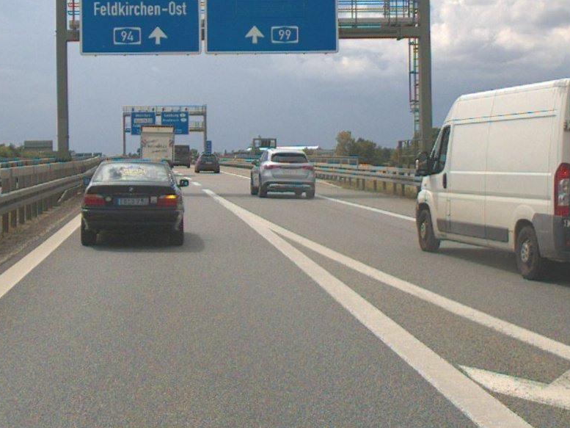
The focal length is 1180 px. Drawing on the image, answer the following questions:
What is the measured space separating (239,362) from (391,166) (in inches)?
1518

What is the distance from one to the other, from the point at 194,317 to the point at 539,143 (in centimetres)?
609

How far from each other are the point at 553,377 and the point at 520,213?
24.5ft

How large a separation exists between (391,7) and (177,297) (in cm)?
3672

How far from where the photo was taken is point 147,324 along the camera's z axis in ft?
34.4

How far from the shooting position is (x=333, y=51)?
1852 inches

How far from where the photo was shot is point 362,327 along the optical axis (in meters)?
10.5

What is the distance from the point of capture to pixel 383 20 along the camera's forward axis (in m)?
47.7

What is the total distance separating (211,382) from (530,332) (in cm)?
365

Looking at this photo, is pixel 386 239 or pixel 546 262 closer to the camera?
pixel 546 262

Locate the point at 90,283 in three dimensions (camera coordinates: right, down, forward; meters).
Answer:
(-2.24, 0.76, 13.56)

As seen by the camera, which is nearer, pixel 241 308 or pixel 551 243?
pixel 241 308

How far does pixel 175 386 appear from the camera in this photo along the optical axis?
7.68m

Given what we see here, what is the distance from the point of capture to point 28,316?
35.8 feet

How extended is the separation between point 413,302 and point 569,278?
3.11 meters

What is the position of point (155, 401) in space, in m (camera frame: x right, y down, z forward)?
(-0.80, 1.09, 7.31)

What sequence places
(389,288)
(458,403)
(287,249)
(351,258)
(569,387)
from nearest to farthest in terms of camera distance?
1. (458,403)
2. (569,387)
3. (389,288)
4. (351,258)
5. (287,249)

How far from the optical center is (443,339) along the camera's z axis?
986 centimetres

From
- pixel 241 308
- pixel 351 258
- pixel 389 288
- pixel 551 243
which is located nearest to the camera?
pixel 241 308

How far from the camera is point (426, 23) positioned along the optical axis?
4788 cm

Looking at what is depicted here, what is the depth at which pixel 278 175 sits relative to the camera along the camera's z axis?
39290mm

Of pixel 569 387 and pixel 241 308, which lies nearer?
pixel 569 387

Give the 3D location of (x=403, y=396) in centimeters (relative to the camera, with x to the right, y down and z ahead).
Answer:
(74, 109, 763)
